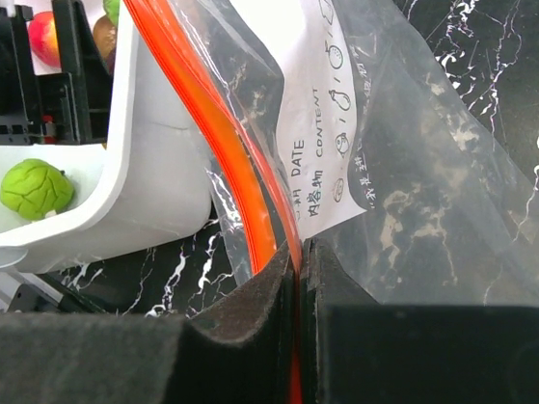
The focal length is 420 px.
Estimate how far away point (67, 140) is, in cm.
29.6
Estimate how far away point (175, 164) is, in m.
0.367
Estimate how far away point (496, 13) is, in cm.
36.3
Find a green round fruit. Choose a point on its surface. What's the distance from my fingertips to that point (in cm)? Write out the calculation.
Where the fingertips would meet: pixel (302, 247), depth ~ 14.9 cm
Green round fruit: pixel (37, 192), depth ~ 46.6 cm
Ahead = object depth - fingertip depth = 46.6 - 14.9 = 31.7 cm
Right of the fingertips ~ -31.6 cm
Down from the fingertips ~ -2.5 cm
Distance = sqrt(ahead**2 + right**2 + down**2) = sqrt(31.7**2 + (-31.6)**2 + (-2.5)**2) = 44.8 cm
